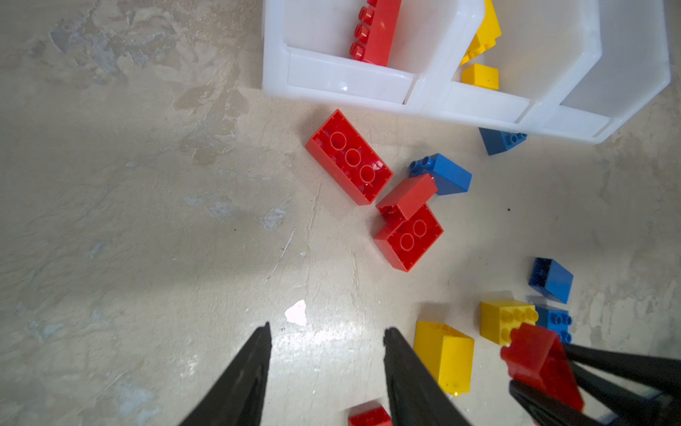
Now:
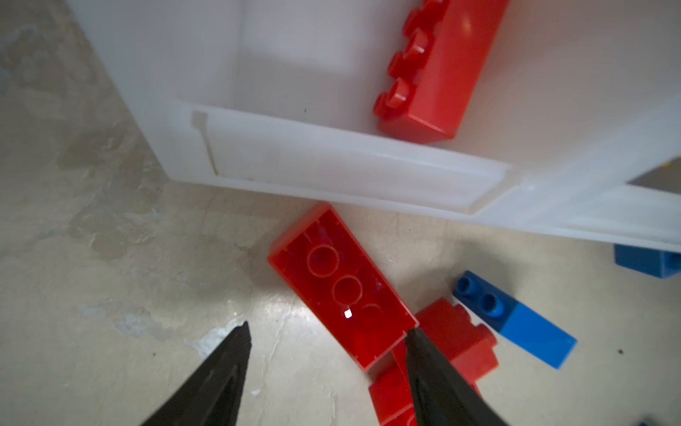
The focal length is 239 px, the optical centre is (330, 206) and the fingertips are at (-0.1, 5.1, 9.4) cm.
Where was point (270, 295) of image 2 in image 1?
[305, 183]
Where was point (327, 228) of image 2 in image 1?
[338, 122]
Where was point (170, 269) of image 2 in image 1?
[243, 170]
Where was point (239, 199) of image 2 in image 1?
[282, 124]
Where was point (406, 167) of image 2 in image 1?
[372, 75]
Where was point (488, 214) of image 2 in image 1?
[411, 103]
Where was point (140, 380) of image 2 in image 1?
[226, 250]
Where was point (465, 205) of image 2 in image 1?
[401, 100]
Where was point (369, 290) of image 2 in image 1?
[364, 157]
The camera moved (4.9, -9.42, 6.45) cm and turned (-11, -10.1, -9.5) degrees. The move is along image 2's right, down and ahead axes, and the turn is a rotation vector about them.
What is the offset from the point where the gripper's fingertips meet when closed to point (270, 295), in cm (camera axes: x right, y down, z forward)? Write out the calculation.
Same point in image 1: (305, 183)
Lens distortion: small
With the camera's turn undone = (305, 183) rotated by (11, 10.1, 9.5) degrees = (355, 135)
Shift in y = 135 − 295 = -160 px
Pixels from centre = 135 − 206 = -71 px
Depth = (focal length × move down − pixels from centre × move ahead) / shift = (239 × (-9.42) − (-71) × 6.45) / (-160) = (-2251.38 − (-457.95)) / (-160) = -1793.43 / (-160) = 11.2 cm
Right of the camera ≈ -2.8 cm
Down from the camera ≈ 3.9 cm
Offset = (right, down, depth) − fingertips = (-2.8, 3.9, 11.2) − (-0.1, 5.1, 9.4) = (-2.7, -1.2, 1.8) cm
Between the fingers? no
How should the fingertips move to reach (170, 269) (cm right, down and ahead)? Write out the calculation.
Same point in image 1: (243, 170)
Lens distortion: small
With the camera's turn undone = (243, 170) rotated by (11, 10.1, 9.5) degrees = (296, 113)
Shift in y = 113 − 269 = -156 px
Pixels from centre = 113 − 206 = -93 px
Depth = (focal length × move down − pixels from centre × move ahead) / shift = (239 × (-9.42) − (-93) × 6.45) / (-156) = (-2251.38 − (-599.85)) / (-156) = -1651.53 / (-156) = 10.6 cm
Right of the camera ≈ -7.1 cm
Down from the camera ≈ 2.6 cm
Offset = (right, down, depth) − fingertips = (-7.1, 2.6, 10.6) − (-0.1, 5.1, 9.4) = (-7.0, -2.5, 1.2) cm
Between the fingers? no
